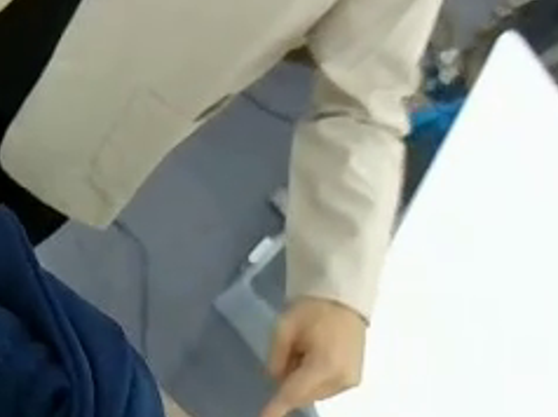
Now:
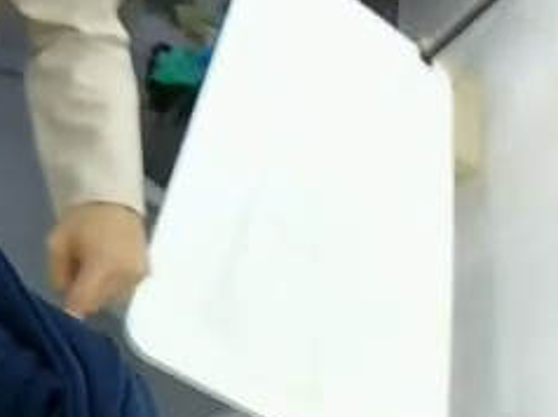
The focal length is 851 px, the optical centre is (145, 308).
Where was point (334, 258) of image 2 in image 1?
[502, 372]
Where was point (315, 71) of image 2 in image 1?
[528, 181]
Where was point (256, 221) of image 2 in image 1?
[447, 315]
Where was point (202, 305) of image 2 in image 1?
[382, 385]
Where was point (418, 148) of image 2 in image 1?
out of view
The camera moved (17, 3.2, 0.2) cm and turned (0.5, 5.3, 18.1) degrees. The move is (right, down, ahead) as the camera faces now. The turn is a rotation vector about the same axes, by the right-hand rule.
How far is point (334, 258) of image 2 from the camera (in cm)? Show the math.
Match in image 1: (502, 372)
Lens distortion: too large to triangulate
Estimated depth ≈ 141.4 cm
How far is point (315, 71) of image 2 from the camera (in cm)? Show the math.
Match in image 1: (528, 181)
Lens distortion: too large to triangulate
Estimated depth ≈ 166.1 cm
